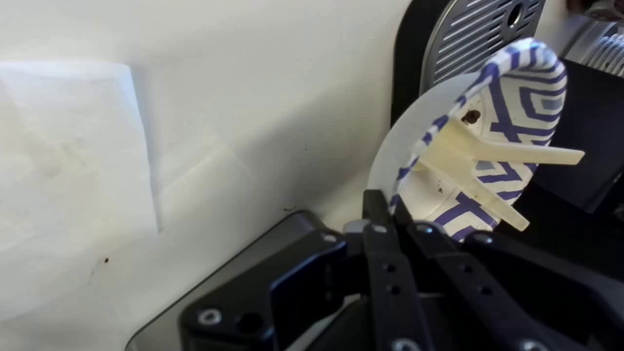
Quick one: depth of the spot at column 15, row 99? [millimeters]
Around 189 mm.
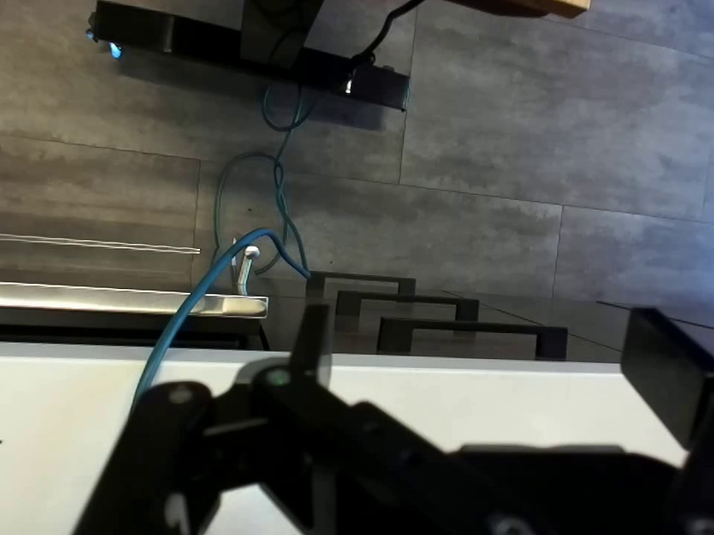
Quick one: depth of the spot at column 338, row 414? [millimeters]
Around 95 mm.
